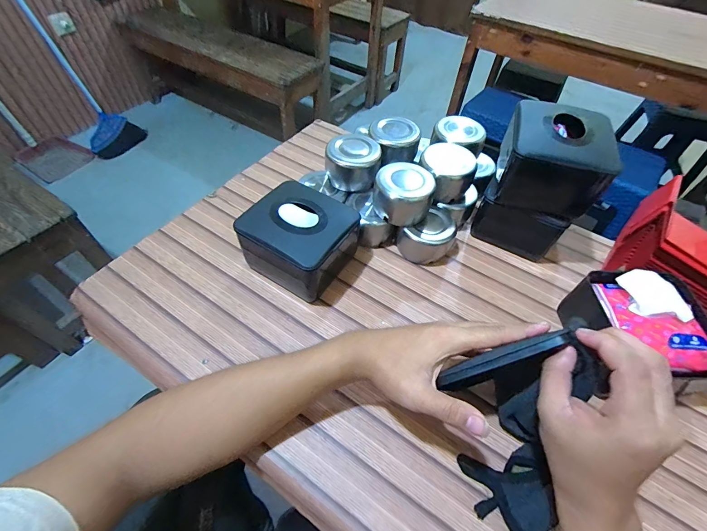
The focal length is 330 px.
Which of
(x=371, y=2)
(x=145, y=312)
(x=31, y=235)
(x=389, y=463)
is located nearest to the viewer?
(x=389, y=463)

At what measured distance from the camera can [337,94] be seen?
6.126 feet

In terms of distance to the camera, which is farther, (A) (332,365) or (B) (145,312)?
(B) (145,312)

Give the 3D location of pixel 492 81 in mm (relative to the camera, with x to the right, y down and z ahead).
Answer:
(732, -968, 1744)

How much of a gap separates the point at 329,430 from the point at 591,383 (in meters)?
0.245

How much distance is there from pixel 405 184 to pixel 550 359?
26.9 centimetres

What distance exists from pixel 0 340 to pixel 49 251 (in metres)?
0.339

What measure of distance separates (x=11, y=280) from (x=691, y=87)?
2104 millimetres

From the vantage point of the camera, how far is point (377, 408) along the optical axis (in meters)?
0.367

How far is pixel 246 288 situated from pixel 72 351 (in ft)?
3.620

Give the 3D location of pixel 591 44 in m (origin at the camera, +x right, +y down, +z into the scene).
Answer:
(0.783, -0.727, 1.094)

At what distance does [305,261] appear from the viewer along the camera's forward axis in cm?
38.3

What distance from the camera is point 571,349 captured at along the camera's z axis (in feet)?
0.874

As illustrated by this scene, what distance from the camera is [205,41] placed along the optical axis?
1.952 meters

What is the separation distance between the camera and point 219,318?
1.378 ft

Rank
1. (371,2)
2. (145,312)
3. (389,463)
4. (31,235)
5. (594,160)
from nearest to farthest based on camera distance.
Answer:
(389,463), (594,160), (145,312), (31,235), (371,2)

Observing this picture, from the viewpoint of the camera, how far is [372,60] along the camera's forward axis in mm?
1997

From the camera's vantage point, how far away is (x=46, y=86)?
1.991 metres

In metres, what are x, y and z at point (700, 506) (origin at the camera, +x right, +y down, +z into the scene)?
(0.341, 0.236, 0.326)

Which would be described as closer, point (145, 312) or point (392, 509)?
point (392, 509)

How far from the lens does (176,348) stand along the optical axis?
39.3 cm

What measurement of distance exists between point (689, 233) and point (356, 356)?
1.400ft

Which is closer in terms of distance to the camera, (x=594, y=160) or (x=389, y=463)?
(x=389, y=463)
